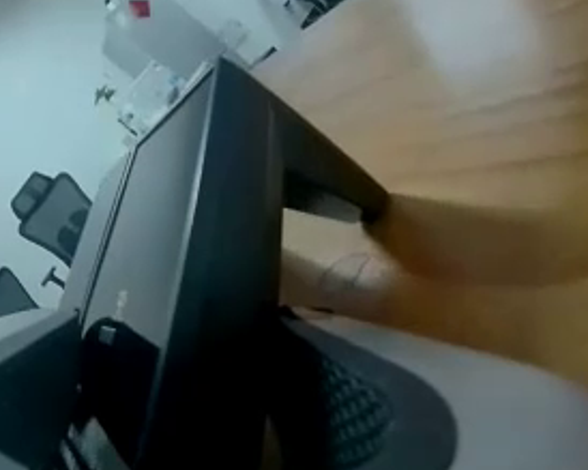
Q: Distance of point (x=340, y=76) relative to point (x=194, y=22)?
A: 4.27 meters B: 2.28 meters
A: B
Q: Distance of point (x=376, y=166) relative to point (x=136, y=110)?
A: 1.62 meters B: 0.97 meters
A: A
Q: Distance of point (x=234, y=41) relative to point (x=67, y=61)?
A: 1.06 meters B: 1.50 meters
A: B
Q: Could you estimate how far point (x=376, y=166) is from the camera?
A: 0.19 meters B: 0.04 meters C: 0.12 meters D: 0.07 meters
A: A
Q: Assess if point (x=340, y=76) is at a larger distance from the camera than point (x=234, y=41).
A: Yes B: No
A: B
